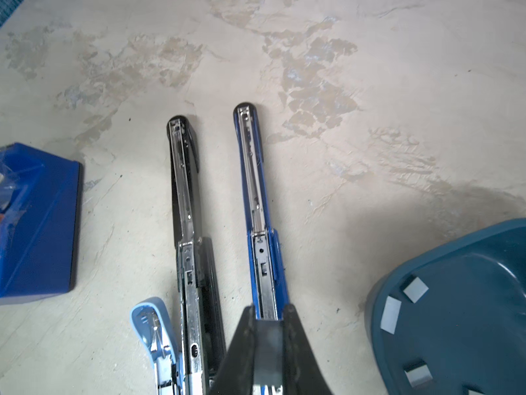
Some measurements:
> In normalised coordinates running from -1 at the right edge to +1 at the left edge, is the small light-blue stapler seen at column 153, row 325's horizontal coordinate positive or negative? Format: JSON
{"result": "positive"}
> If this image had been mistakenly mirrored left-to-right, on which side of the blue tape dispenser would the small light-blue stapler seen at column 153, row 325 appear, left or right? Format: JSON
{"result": "left"}
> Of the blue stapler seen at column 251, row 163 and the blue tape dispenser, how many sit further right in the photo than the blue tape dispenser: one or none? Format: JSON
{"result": "one"}
